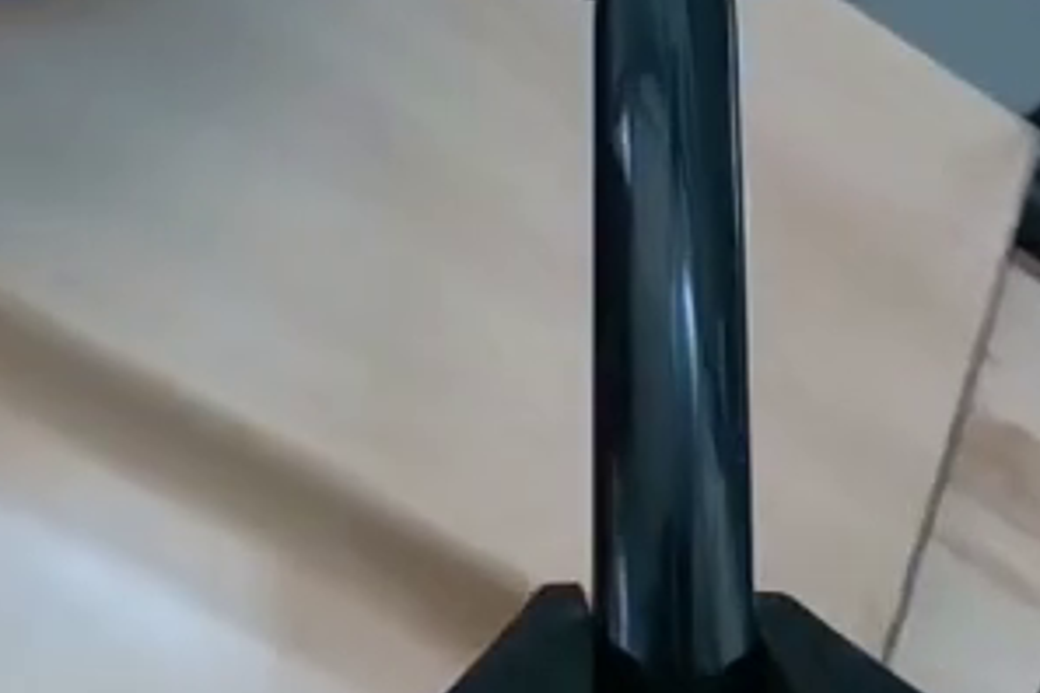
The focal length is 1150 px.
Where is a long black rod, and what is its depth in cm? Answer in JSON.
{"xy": [670, 334], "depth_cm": 9.8}
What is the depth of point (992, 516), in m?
0.340
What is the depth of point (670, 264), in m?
0.100
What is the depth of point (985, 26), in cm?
166.2
